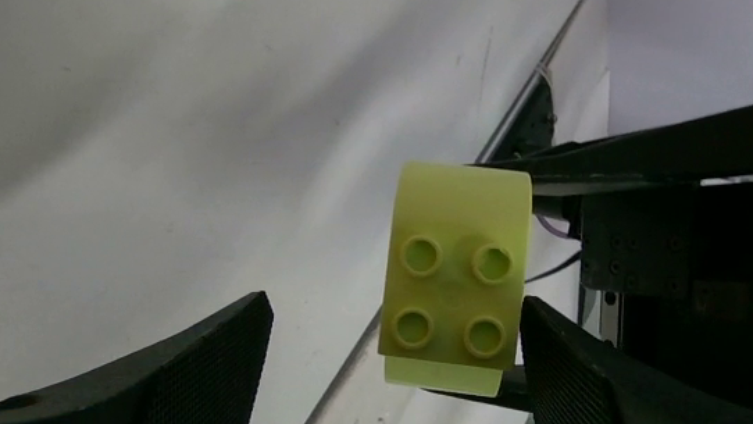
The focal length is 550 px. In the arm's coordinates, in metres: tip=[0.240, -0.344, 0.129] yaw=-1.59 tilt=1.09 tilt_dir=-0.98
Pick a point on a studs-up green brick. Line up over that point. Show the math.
Studs-up green brick: at (460, 231)
Going straight down, the gripper lands at: (138, 224)
Error right in the picture ≈ -0.003 m
Error up in the picture ≈ 0.026 m
Picture right, in the arm's axes = (cos(yaw), sin(yaw)) = (cos(-1.59), sin(-1.59)) = (-0.019, -1.000)
Picture up, in the arm's axes = (-sin(yaw), cos(yaw)) = (1.000, -0.019)
Move = error right × picture right + error up × picture up = -0.003 × (-0.019, -1.000) + 0.026 × (1.000, -0.019) = (0.026, 0.003) m
New position = tip + move = (0.240, -0.344) + (0.026, 0.003) = (0.266, -0.341) m
Distance to move = √(0.026² + 0.003²) = 0.026 m
Lined up already (within 0.02 m)? 0.026 ≥ 0.02, so no
